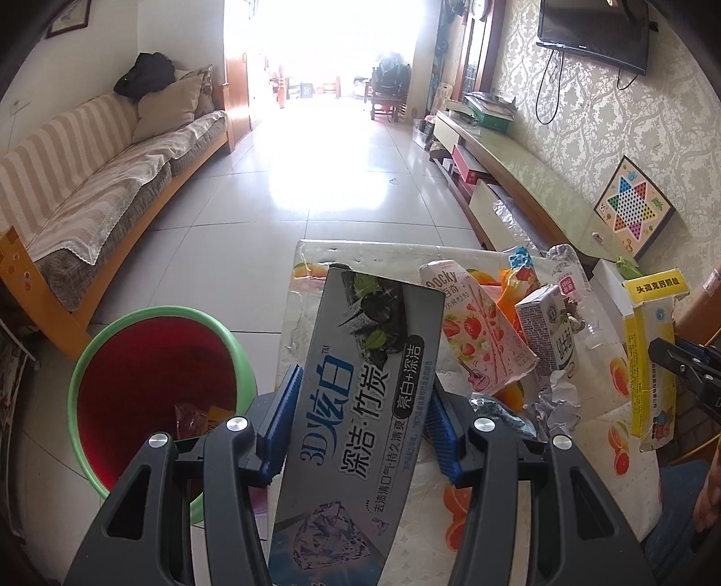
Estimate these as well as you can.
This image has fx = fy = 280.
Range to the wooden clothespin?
No wooden clothespin in this image.

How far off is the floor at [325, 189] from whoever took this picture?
About 1.399 m.

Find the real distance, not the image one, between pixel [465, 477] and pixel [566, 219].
About 0.927 m.

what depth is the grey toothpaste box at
About 0.092 m.

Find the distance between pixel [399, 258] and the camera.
About 0.394 m.

